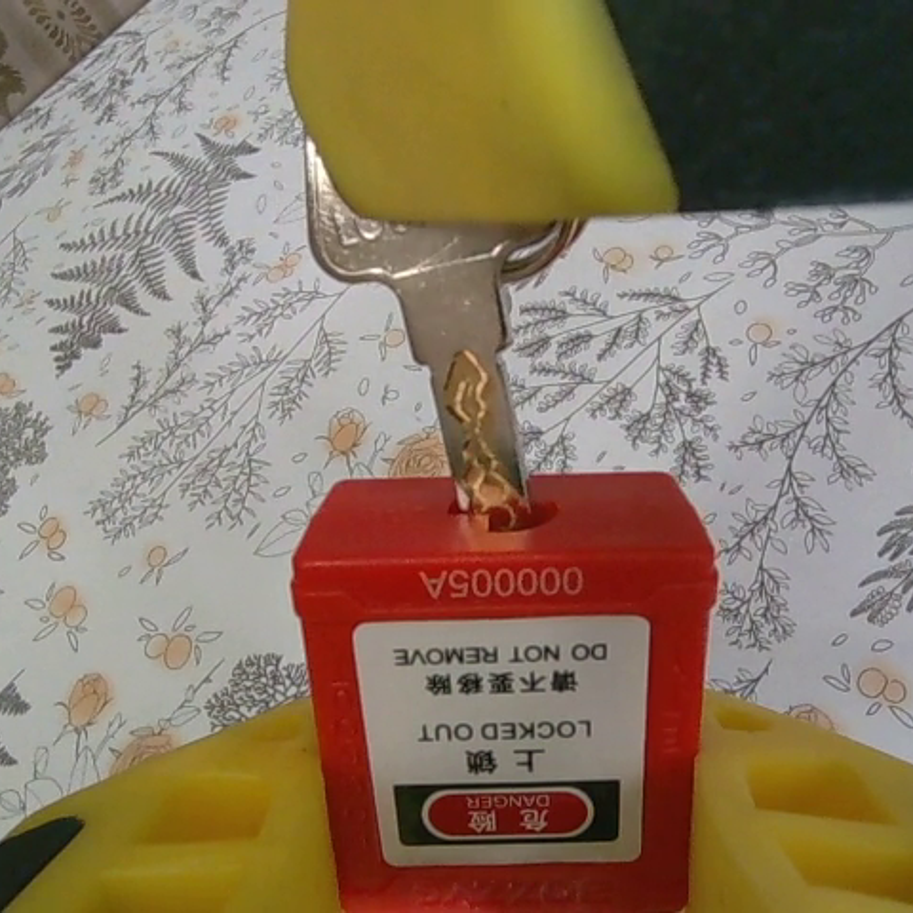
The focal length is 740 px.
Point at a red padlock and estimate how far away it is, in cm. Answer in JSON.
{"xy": [508, 679], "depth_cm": 6.8}
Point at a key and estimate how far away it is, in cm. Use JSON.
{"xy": [440, 267], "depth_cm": 6.3}
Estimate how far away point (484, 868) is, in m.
0.07
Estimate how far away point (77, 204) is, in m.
0.41
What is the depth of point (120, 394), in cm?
34.0
